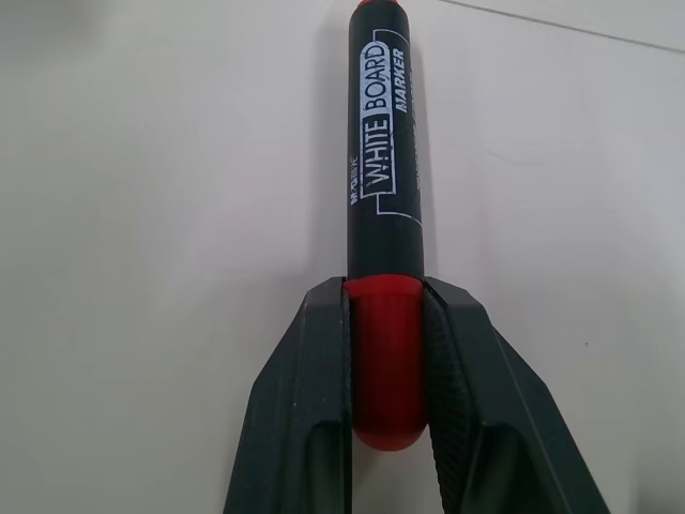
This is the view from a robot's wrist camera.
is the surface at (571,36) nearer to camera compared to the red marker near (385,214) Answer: No.
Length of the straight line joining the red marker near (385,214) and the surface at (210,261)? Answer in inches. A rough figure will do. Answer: 2 in.
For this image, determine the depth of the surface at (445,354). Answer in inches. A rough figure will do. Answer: 3 in.
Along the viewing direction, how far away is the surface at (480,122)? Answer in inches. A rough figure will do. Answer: 5 in.
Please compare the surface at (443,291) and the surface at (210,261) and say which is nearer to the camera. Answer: The surface at (443,291).
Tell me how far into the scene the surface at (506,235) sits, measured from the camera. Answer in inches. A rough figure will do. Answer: 5 in.
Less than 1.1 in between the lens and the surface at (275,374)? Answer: No.
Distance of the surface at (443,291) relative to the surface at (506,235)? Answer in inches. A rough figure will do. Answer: 2 in.
